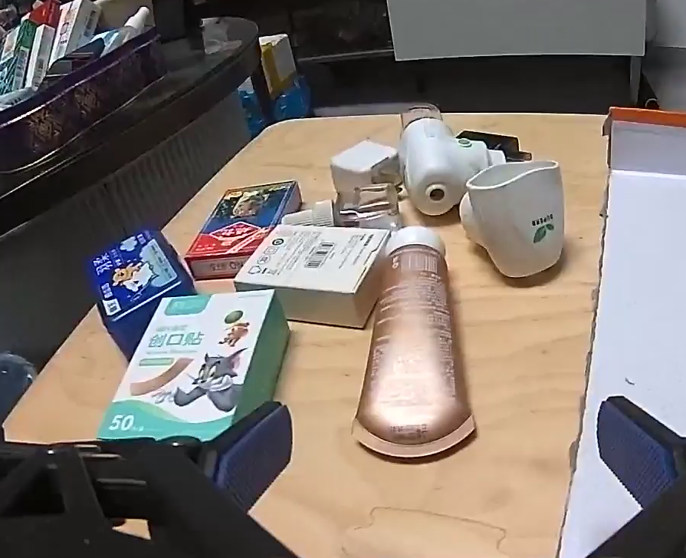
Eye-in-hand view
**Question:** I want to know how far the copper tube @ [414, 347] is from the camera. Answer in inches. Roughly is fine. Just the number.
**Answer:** 10

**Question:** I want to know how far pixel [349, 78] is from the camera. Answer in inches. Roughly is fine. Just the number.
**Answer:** 70

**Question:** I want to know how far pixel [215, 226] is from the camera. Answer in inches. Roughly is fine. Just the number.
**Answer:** 16

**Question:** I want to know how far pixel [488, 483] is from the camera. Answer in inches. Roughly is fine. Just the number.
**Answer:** 9

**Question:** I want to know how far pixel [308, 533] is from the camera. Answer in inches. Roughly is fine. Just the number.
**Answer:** 9

